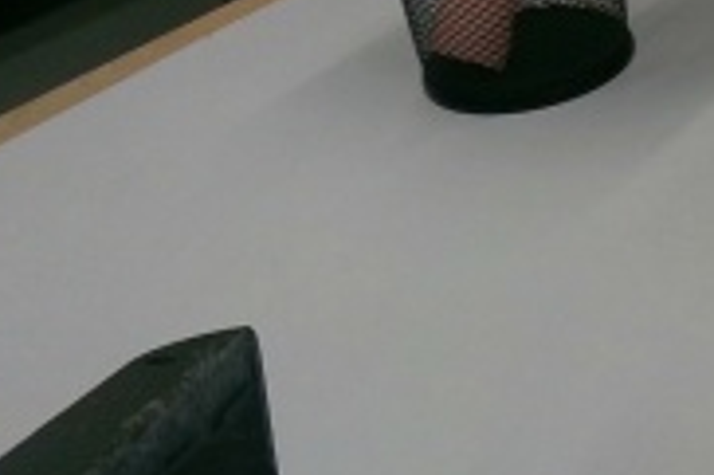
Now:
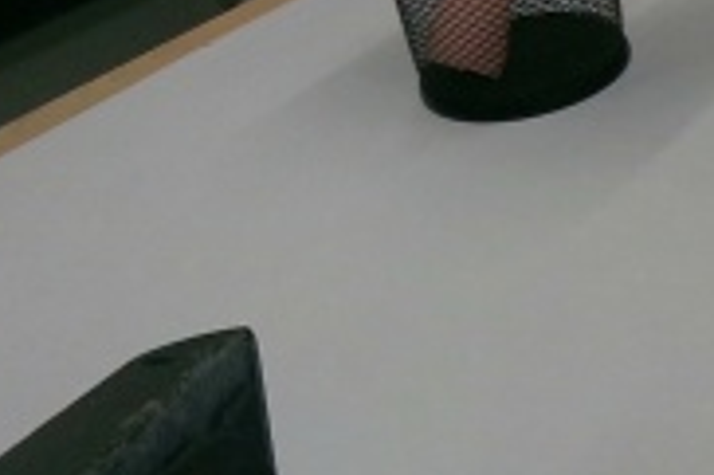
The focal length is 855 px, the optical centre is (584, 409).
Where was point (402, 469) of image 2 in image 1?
[402, 461]
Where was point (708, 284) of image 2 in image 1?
[710, 279]
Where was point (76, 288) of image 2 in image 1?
[76, 278]
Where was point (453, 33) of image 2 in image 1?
[457, 24]
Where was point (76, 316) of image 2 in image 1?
[76, 306]
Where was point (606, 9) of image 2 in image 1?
[610, 2]
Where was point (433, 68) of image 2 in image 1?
[436, 60]
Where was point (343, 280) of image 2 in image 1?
[344, 273]
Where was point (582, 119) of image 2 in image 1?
[585, 113]
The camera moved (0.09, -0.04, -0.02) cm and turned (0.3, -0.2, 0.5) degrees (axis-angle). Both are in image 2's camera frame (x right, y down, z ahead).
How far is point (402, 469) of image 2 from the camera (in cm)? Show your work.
In image 1: (402, 461)
Lens distortion: small
Without the rotation = (402, 461) rotated by (-0.3, 0.2, -0.5) degrees = (406, 467)
Parallax in x = 406 - 402 = 4 px, too small to triangulate
Estimated depth: about 19.6 cm
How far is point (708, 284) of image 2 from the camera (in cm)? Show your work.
In image 1: (710, 279)
Lens distortion: small
Without the rotation = (710, 279) rotated by (-0.3, 0.2, -0.5) degrees = (712, 282)
Parallax in x = 712 - 708 = 4 px, too small to triangulate
Estimated depth: about 22.6 cm
